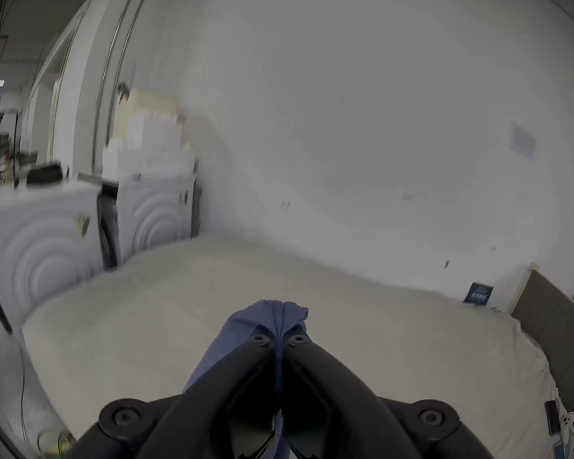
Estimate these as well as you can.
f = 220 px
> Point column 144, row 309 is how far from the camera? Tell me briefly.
Somewhere near 60.1 cm.
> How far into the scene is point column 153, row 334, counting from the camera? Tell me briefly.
Roughly 52.5 cm.
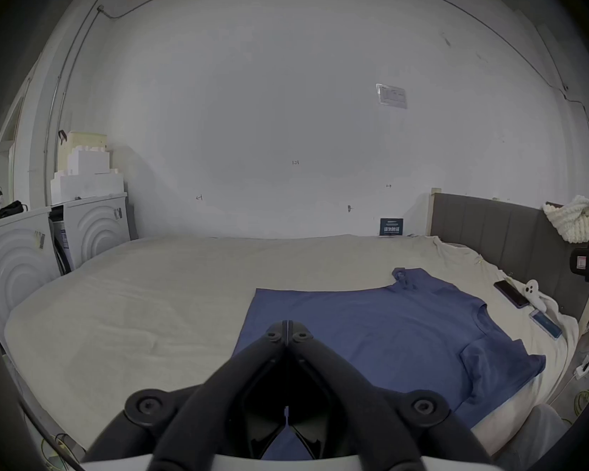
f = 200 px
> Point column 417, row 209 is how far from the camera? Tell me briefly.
Somewhere near 123.8 cm.
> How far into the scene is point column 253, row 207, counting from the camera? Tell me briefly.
Roughly 125.1 cm.
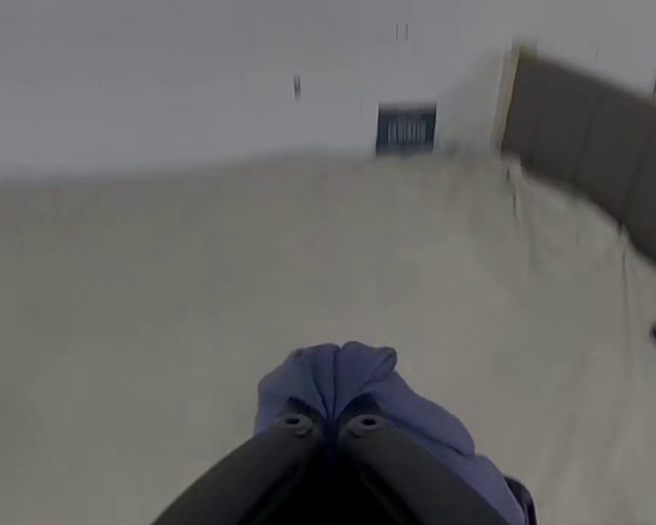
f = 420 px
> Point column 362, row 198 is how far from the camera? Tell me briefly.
Somewhere near 83.4 cm.
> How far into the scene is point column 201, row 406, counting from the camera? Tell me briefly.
Roughly 44.4 cm.
